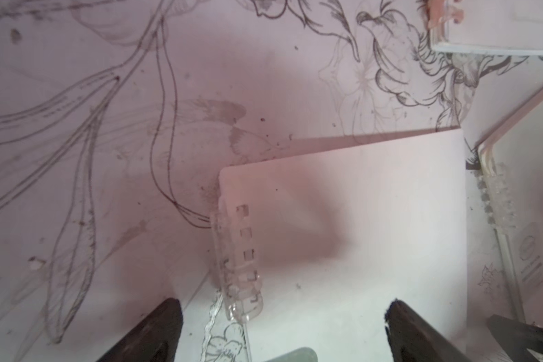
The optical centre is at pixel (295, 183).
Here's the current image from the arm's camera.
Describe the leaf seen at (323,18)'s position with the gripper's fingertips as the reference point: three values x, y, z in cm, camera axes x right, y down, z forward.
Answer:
(1.7, -12.1, 1.2)
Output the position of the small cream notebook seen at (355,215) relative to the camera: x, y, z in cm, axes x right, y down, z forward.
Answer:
(3.8, 1.7, 12.6)
